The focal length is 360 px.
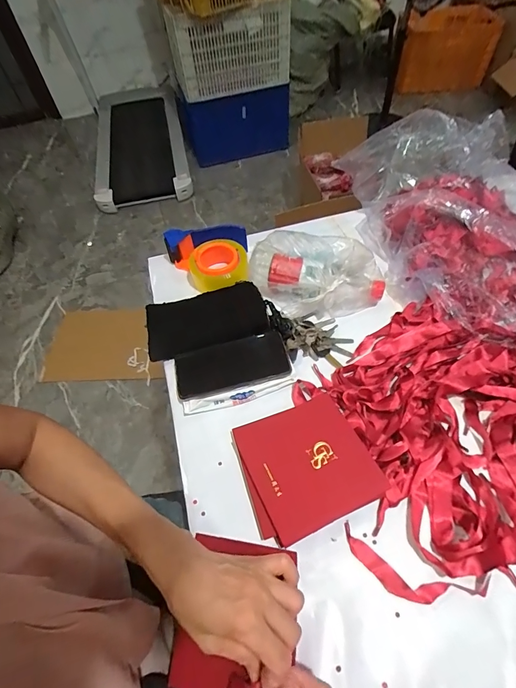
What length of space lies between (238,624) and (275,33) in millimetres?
2095

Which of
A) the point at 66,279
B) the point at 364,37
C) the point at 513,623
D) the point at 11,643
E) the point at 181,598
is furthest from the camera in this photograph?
the point at 364,37

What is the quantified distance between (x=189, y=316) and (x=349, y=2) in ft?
7.222

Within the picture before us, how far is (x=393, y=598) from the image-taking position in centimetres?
38.8

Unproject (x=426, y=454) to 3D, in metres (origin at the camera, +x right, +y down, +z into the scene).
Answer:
(0.210, 0.137, 0.450)

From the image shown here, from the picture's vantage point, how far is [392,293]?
24.67 inches

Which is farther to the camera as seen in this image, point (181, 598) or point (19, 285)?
point (19, 285)

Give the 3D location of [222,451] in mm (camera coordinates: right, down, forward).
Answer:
(-49, 146, 492)

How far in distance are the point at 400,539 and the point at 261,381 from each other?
256 millimetres

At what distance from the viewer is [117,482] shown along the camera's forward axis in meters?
0.368

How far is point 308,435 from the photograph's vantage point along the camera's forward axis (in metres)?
0.459

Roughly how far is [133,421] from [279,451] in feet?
3.569

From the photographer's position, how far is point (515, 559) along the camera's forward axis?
39.1cm

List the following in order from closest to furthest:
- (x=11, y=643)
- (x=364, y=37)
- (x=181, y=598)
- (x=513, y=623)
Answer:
1. (x=11, y=643)
2. (x=181, y=598)
3. (x=513, y=623)
4. (x=364, y=37)

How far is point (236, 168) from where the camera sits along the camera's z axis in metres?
1.963

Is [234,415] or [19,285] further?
[19,285]

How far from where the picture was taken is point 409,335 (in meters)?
0.547

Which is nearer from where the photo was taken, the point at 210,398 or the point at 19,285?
the point at 210,398

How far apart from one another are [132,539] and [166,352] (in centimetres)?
28.7

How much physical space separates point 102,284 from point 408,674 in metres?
1.824

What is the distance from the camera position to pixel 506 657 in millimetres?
355

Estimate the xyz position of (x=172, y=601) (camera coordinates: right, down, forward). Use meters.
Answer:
(-0.072, 0.217, 0.305)

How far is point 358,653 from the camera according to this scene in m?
0.368
